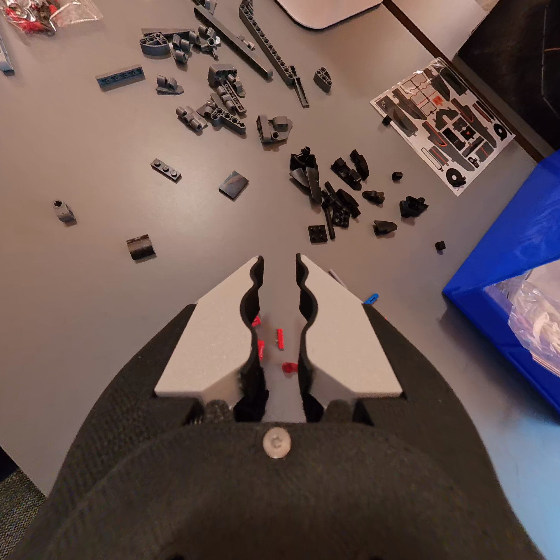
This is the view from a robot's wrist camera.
Q1. What's the camera's distance to the sticker sheet seen at x=442, y=124? Use cm. A rough figure will do. Answer in JSON.
A1. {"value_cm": 29}

Q2. What's the camera's distance to pixel x=281, y=359? Use cm. A rough figure will do. Answer in JSON.
A2. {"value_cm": 19}

Q3. What's the camera's distance to pixel x=150, y=136? Use cm. A rough figure will do. Answer in JSON.
A3. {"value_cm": 21}

Q4. What's the camera's distance to the blue bin seen at x=515, y=272? Use cm. A rough figure will do. Answer in JSON.
A4. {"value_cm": 17}

Q5. What's the camera's distance to pixel x=113, y=349? Use cm. A rough figure will do. Answer in JSON.
A5. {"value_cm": 17}

Q6. What's the camera's distance to pixel x=281, y=162? Use cm. A rough figure will do. Answer in JSON.
A6. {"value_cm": 23}

Q7. Depth to pixel x=452, y=227, please. Use cm. A rough figure will do. Answer in JSON.
A7. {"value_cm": 26}

Q8. Guess how far pixel x=345, y=470 is from the lens. Use cm. A rough figure will do. Answer in JSON.
A8. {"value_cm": 5}

